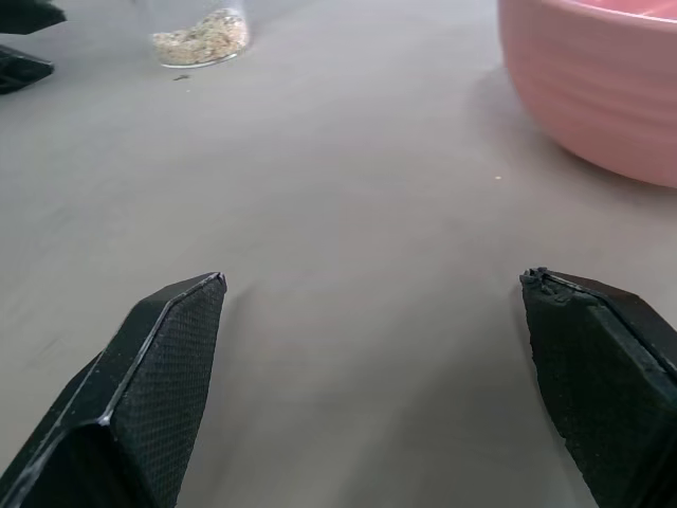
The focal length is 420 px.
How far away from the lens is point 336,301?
0.370 feet

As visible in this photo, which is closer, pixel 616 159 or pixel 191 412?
pixel 191 412

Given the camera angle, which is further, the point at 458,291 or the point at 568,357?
the point at 458,291

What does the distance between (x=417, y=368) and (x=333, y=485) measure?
0.101 ft

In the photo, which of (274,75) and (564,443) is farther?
(274,75)

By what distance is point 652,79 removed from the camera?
100 mm

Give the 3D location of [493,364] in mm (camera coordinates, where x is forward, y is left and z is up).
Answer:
(94, -36, -25)

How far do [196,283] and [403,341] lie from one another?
50 millimetres

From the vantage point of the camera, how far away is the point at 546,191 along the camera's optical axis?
0.134 meters

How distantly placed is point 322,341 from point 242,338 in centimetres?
2.1

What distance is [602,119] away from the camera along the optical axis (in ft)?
0.386

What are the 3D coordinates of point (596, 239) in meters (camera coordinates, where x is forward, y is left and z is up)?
(0.117, -0.075, 0.004)

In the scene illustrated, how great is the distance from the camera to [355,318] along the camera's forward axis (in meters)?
0.108

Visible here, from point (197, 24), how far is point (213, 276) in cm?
21.5

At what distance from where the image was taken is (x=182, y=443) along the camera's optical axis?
0.071 metres

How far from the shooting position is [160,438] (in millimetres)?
64

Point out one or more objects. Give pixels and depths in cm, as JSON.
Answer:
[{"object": "bowl", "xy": [592, 84], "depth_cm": 11.2}]

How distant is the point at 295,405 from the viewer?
92mm
